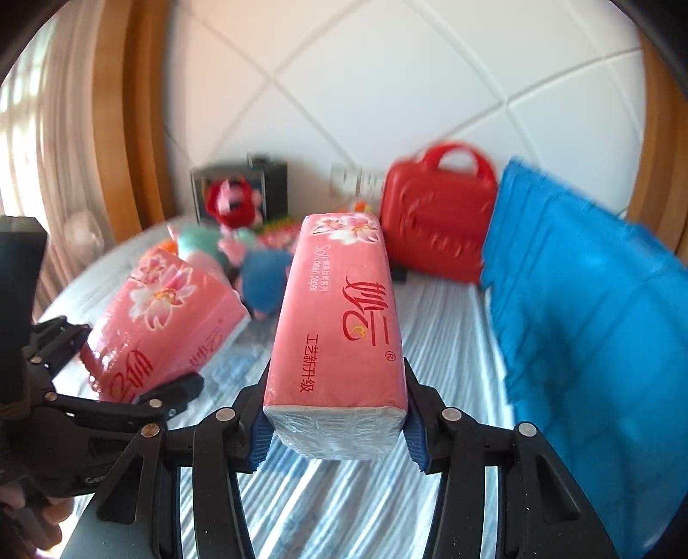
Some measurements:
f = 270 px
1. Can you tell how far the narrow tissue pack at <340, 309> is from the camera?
roughly 0.099 m
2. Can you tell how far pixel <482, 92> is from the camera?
roughly 0.410 m
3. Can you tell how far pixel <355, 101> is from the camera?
roughly 0.521 m
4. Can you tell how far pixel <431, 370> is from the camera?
roughly 0.374 m
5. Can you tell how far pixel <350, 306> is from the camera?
roughly 0.100 m
